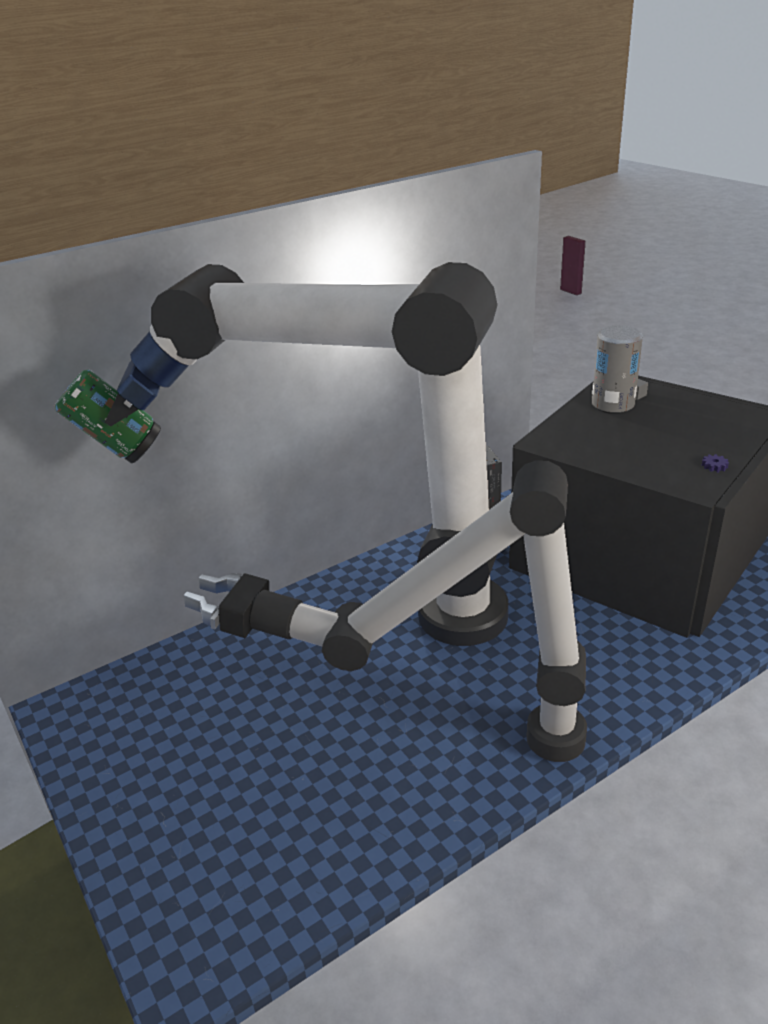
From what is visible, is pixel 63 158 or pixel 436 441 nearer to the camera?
pixel 436 441

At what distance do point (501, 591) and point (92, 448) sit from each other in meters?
0.73

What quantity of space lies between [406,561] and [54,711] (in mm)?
578

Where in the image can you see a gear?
(715, 463)

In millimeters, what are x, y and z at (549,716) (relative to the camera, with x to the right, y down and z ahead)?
(200, 248, 1027)

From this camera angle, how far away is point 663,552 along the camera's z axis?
1.17 m

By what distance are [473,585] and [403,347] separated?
1.158ft

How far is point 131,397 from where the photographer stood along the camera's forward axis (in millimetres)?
1204

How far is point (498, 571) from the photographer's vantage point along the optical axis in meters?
1.37

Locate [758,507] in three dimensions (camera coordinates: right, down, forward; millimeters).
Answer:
(558, -7, 1265)

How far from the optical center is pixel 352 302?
41.32 inches

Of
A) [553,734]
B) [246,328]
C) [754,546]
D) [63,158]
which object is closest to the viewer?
[553,734]

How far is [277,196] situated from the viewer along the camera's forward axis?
4.64 metres

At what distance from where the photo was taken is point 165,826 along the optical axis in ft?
3.28

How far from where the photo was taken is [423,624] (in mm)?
1251

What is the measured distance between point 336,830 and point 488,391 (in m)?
1.17

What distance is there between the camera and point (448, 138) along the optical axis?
17.148 ft

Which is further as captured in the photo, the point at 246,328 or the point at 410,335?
the point at 246,328
